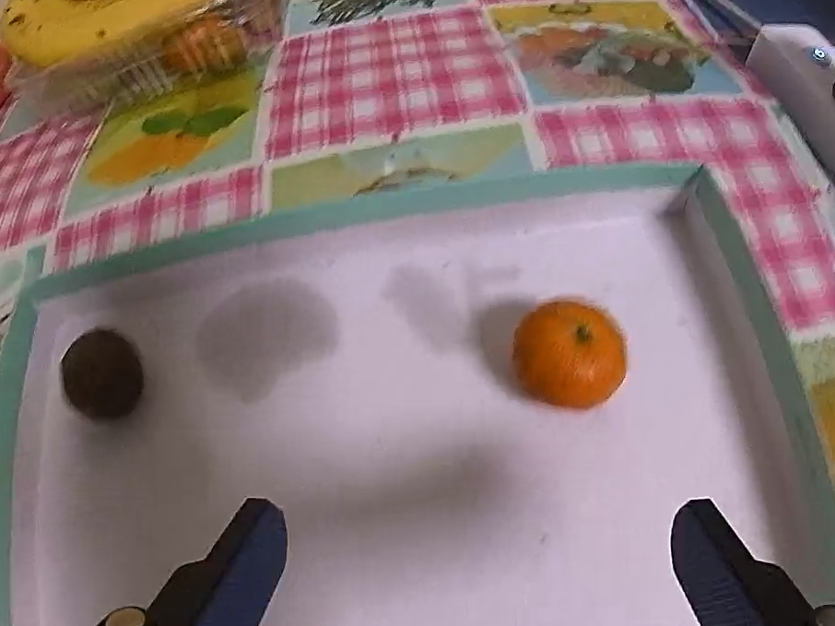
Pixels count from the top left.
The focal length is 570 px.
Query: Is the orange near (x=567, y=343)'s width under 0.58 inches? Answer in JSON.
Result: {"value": false}
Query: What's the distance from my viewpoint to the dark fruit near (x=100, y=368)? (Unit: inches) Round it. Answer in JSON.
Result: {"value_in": 6}
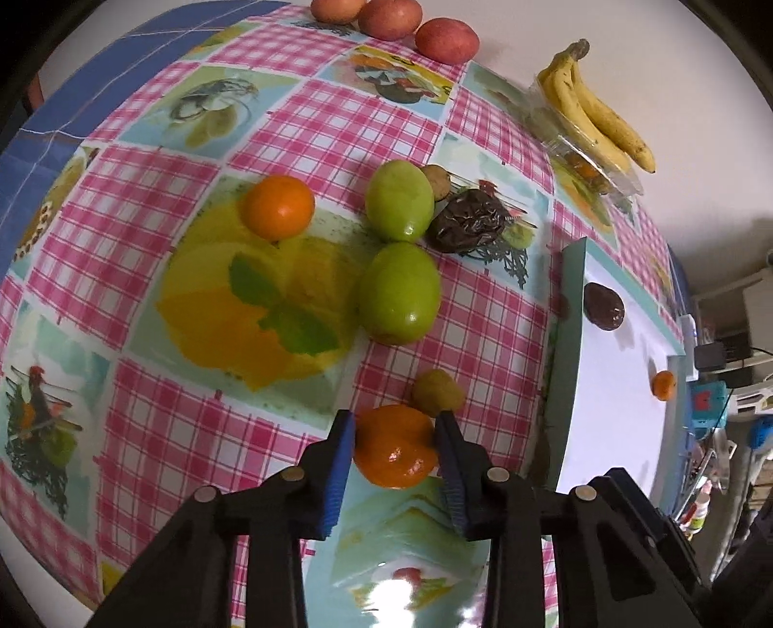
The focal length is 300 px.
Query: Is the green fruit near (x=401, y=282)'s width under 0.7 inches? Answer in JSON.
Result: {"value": false}
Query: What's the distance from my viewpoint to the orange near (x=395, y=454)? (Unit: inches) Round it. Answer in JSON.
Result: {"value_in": 4}
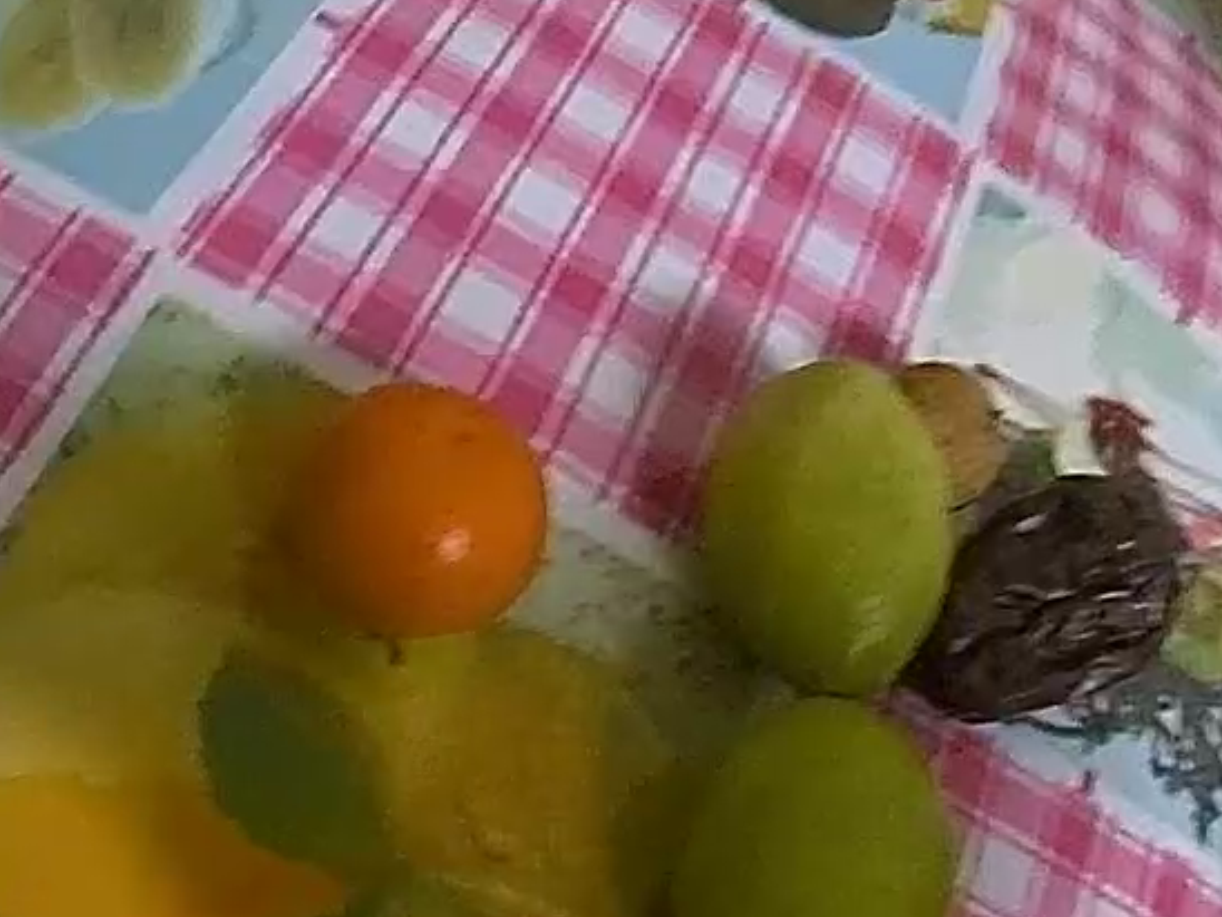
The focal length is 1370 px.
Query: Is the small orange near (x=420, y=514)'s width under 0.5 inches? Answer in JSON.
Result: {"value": false}
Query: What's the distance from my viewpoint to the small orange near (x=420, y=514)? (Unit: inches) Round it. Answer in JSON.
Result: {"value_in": 7}
